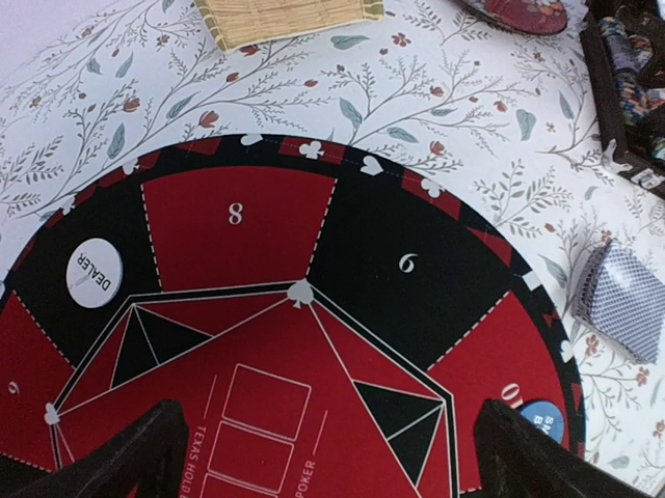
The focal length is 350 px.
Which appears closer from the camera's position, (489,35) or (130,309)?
(130,309)

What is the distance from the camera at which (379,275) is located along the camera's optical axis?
0.687 ft

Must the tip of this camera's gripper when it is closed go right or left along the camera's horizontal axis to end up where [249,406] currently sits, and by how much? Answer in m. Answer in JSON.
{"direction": "left", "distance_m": 0.047}

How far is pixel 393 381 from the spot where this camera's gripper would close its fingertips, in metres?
0.110

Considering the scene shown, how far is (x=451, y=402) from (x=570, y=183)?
0.630 feet

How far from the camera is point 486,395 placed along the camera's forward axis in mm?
192

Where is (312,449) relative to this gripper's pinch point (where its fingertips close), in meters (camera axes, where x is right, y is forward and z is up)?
(-0.010, 0.089, -0.068)

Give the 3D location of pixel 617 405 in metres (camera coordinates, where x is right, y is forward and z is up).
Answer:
(0.224, 0.192, -0.125)

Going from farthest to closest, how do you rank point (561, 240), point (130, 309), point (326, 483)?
point (561, 240), point (130, 309), point (326, 483)

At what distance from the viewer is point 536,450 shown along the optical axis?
6.1cm

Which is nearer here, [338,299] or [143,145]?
[338,299]

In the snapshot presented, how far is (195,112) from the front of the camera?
0.236m

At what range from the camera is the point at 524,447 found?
6.5cm

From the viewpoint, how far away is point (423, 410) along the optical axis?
0.190m

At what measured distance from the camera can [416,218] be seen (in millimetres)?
219

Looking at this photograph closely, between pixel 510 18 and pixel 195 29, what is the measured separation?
0.987 feet

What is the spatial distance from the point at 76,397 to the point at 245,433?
121 mm

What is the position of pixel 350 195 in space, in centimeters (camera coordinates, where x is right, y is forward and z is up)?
(1.3, 22.1, 3.1)

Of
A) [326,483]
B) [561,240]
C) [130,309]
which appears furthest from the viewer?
[561,240]

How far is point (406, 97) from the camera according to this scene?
9.66 inches

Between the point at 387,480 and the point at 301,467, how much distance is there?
5.2 centimetres

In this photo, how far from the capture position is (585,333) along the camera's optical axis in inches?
8.10

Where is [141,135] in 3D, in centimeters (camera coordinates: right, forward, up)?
(-14.0, 23.1, 8.2)

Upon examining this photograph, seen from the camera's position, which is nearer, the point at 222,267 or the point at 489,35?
the point at 222,267

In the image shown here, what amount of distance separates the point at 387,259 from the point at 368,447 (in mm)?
114

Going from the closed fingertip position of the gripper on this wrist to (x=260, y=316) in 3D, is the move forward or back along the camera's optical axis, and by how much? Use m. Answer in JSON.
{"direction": "forward", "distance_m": 0.107}

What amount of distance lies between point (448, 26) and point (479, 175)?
0.513 feet
